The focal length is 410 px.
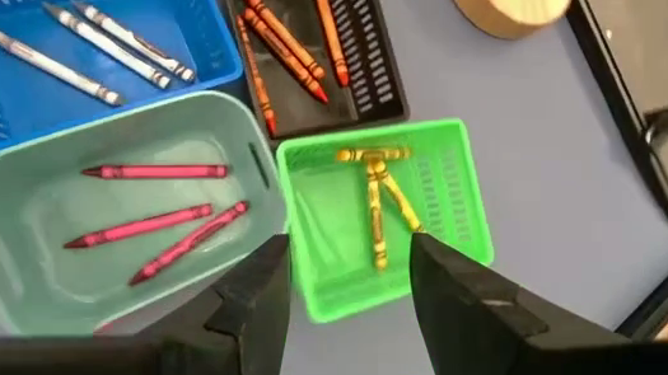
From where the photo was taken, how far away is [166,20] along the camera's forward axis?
289mm

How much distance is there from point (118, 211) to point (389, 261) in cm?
20.4

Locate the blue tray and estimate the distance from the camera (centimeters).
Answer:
[75, 33], 26.5 centimeters

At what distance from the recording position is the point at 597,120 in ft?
1.528

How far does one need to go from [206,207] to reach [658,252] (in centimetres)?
48.9

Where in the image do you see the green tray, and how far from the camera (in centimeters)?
[381,211], 32.5 centimeters

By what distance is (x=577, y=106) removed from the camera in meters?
0.456

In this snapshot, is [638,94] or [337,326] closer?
[337,326]

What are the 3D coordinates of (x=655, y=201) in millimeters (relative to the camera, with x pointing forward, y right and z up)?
(484, 365, -16)

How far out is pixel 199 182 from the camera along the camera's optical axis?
286 mm

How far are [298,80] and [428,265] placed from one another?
0.845ft

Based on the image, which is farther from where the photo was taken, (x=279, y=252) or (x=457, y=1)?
(x=457, y=1)

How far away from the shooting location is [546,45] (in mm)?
449

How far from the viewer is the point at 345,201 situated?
1.078 feet

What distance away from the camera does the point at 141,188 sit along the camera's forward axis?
0.889 feet

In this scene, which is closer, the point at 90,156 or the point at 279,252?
the point at 279,252

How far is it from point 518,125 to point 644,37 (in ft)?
0.791

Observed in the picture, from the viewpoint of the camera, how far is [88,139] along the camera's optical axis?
0.741 feet

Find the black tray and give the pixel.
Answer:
(306, 33)

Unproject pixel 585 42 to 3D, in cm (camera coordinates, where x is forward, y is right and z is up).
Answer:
(46.6, 27.8, 16.0)

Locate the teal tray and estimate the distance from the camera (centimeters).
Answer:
[112, 211], 26.2 centimeters
